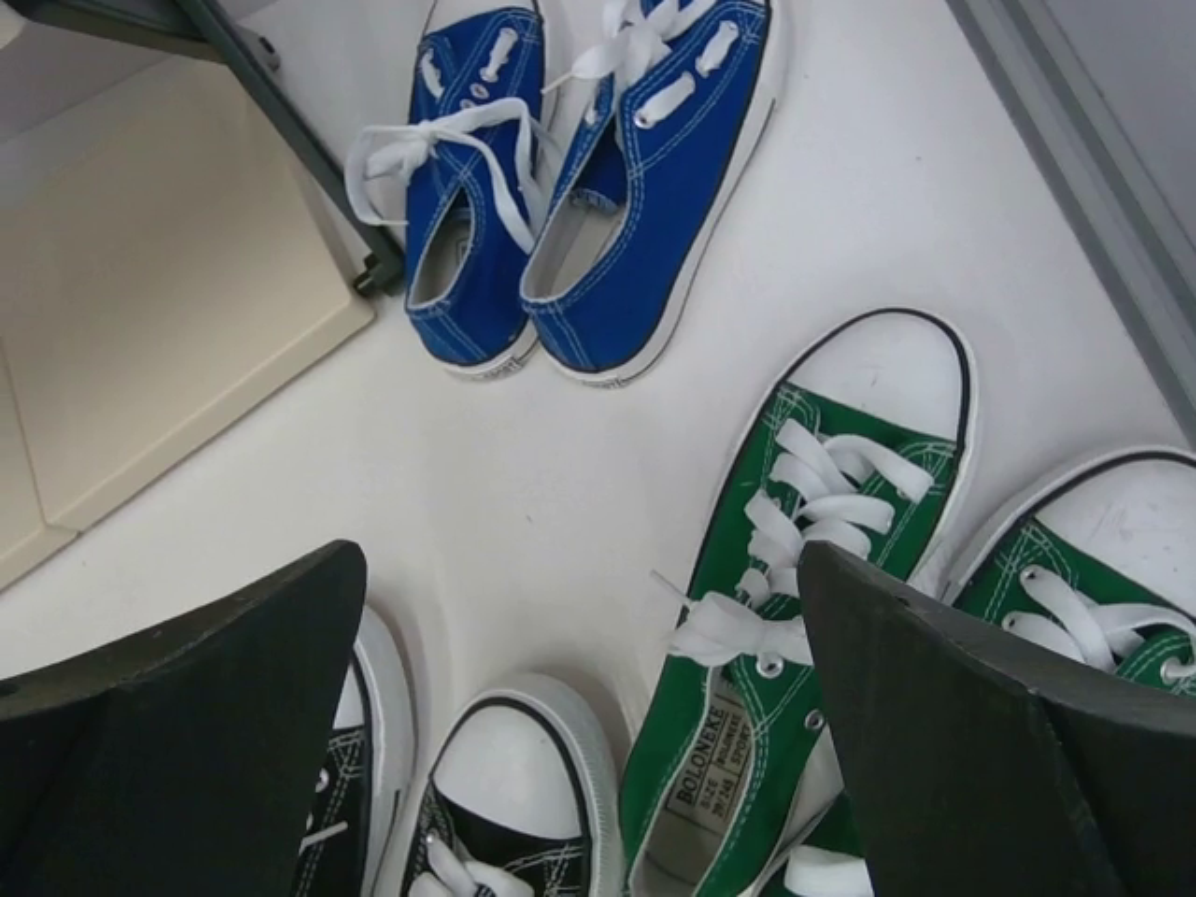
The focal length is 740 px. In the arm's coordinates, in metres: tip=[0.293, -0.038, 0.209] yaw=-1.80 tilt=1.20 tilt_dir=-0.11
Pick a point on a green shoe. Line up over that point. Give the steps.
Green shoe: pixel (853, 458)
Going straight down, the gripper lands at: (711, 627)
Error right in the image ≈ 0.064 m
Error up in the image ≈ 0.056 m
Image right, in the arm's axes = (cos(yaw), sin(yaw)) = (cos(-1.80), sin(-1.80)) = (-0.227, -0.974)
Image up, in the arm's axes = (-sin(yaw), cos(yaw)) = (0.974, -0.227)
Move = error right × image right + error up × image up = 0.064 × (-0.227, -0.974) + 0.056 × (0.974, -0.227) = (0.040, -0.075) m
Target = tip + move = (0.293, -0.038) + (0.040, -0.075) = (0.333, -0.113) m
Distance to move = √(0.040² + (-0.075)²) = 0.085 m
Lined up before the move (within 0.02 m)? 0.085 ≥ 0.02, so no
